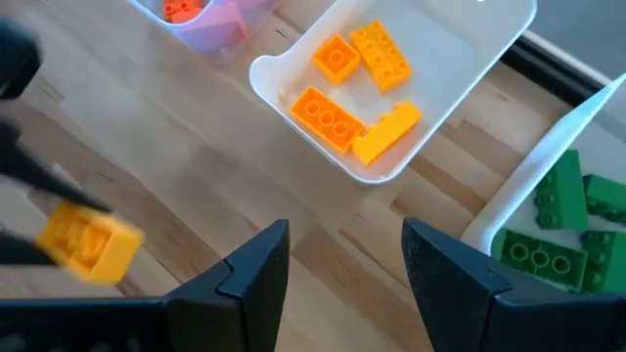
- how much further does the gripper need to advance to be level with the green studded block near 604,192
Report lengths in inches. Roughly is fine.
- 5 in
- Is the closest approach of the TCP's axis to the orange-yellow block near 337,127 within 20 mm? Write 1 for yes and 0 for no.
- 1
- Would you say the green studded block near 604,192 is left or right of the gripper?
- right
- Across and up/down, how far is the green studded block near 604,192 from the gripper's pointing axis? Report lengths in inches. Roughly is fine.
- right 9 in, down 2 in
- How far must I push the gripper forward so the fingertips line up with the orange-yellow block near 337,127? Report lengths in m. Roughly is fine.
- 0.19 m
